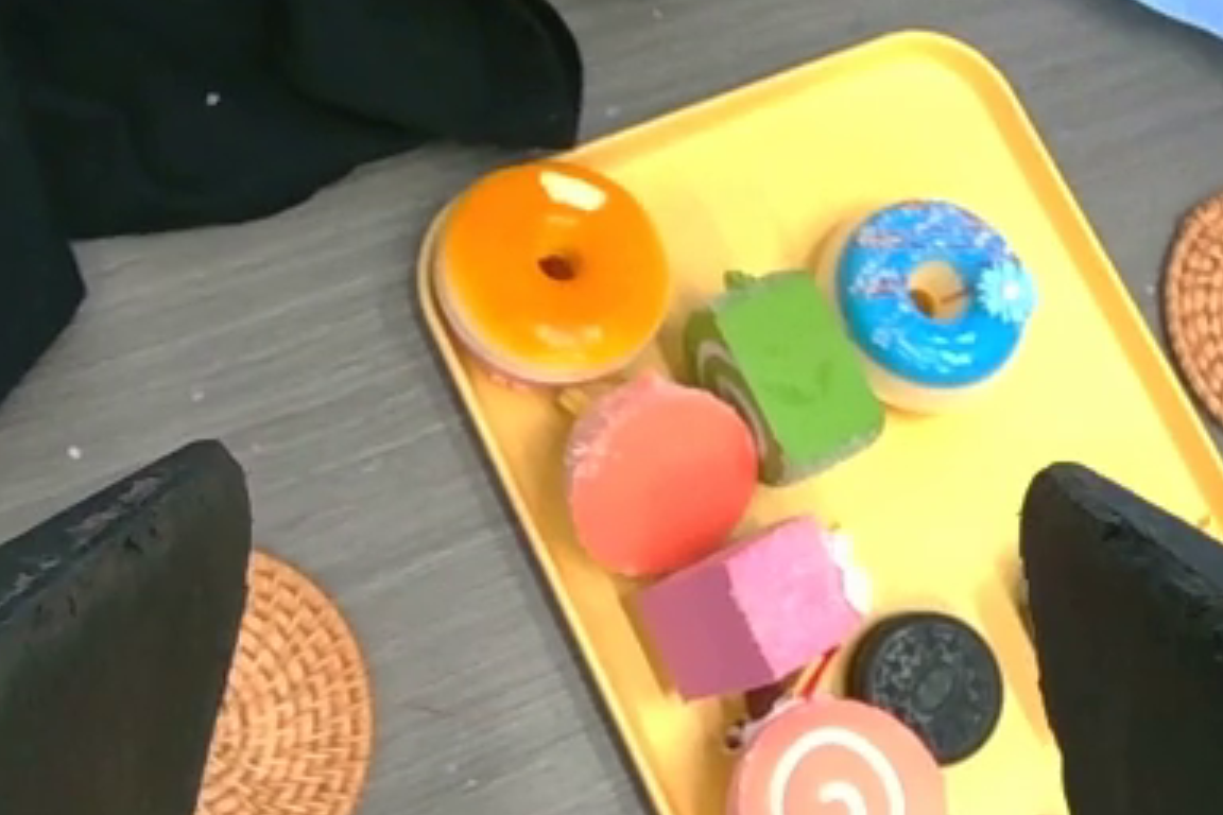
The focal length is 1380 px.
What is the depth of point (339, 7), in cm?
40.2
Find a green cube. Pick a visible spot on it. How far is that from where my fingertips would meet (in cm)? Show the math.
Where the fingertips would meet: pixel (626, 485), depth ≈ 14.9 cm
Green cube: pixel (765, 342), depth ≈ 38.8 cm
Forward = object depth − fingertip depth = 38.8 − 14.9 = 23.9 cm
Right of the fingertips ≈ 3.5 cm
Down from the fingertips ≈ -1.2 cm
Distance = √(forward² + right² + down²) = √(23.9² + 3.5² + (-1.2)²) = 24.2 cm
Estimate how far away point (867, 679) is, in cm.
40.5
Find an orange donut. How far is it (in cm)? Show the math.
Position in the image: (552, 256)
Edges: (434, 272), (667, 272)
Size in the image = 667 − 434 = 233 px
Actual size ≈ 6.8 cm
Distance from the camera = focal length × actual size ÷ size in the image = 1380 × 6.8 ÷ 233 = 40.3 cm
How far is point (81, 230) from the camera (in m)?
0.40
